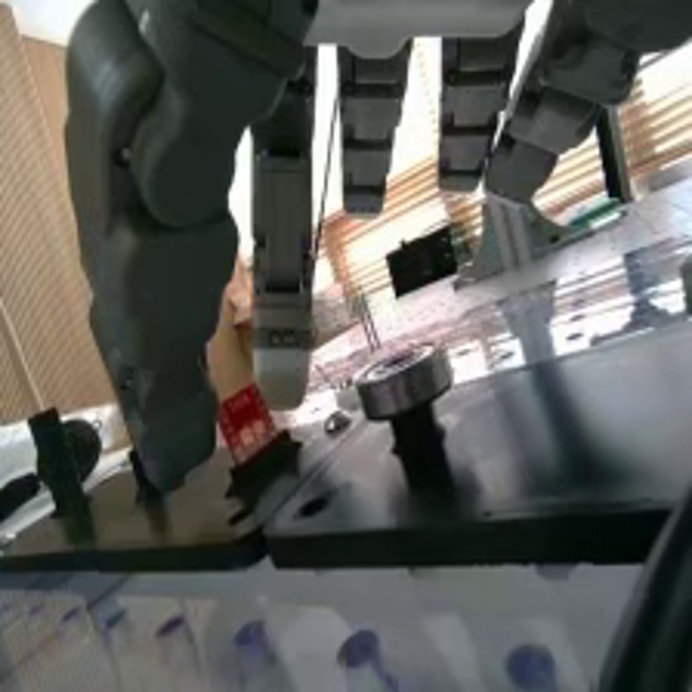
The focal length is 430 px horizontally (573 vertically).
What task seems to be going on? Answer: A robot hand seems to be reaching to handle small parts held on black fixtures.
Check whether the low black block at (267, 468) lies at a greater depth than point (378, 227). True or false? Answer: False
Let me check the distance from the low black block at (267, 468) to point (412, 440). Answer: 2.3 in
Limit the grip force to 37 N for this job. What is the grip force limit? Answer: The grip force limit is 37 N.
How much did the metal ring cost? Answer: The photo can't show what the metal ring cost.
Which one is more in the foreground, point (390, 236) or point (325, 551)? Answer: Point (325, 551)
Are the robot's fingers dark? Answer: Yes, the robot's fingers are mostly dark grey or black.
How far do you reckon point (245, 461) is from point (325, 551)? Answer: 2.3 in
